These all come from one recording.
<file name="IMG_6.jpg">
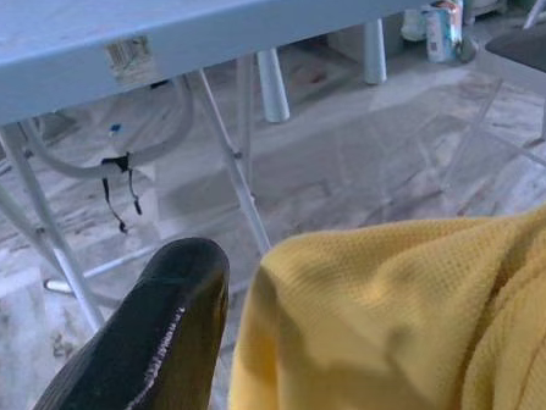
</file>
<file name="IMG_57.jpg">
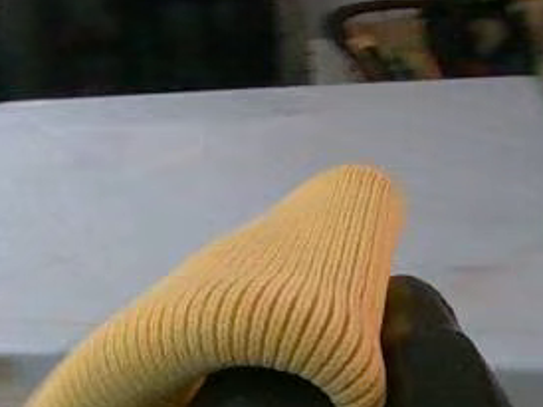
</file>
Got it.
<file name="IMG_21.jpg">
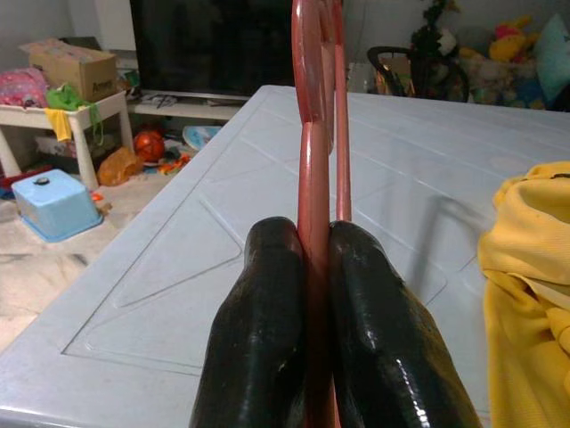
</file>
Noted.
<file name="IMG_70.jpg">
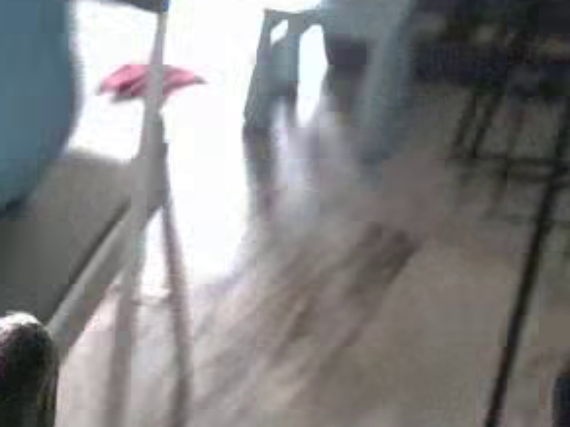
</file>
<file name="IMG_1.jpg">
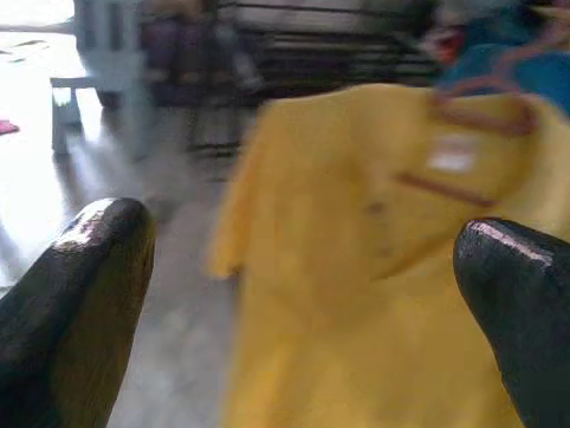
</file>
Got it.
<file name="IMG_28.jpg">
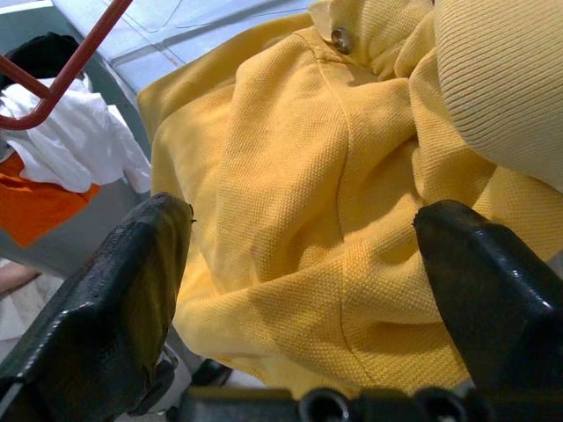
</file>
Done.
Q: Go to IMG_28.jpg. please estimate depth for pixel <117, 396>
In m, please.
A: Around 0.066 meters
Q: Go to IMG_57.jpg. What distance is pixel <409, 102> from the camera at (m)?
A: Around 0.909 meters
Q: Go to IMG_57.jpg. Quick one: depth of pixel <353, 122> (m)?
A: Around 0.848 meters
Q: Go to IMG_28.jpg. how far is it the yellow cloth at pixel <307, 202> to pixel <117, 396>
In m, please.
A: Around 0.073 meters
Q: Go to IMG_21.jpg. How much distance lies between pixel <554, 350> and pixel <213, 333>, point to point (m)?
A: Around 0.215 meters
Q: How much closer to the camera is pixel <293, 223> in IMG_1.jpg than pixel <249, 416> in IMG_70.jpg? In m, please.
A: 0.515 meters
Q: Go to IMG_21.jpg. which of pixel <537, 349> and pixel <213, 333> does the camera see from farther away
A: Pixel <537, 349>
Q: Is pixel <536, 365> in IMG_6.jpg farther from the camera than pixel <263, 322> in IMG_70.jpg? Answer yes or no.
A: No
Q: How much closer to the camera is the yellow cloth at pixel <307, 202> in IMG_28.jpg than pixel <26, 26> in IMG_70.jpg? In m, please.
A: 0.570 meters
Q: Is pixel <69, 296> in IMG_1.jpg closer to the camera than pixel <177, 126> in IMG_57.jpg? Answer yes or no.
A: Yes
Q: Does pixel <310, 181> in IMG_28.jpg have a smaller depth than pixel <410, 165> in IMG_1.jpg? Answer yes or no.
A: Yes
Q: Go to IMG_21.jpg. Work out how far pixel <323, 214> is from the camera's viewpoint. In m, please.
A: Around 0.091 meters
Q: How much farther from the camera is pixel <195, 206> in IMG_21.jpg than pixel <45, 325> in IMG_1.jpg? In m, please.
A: 0.245 meters
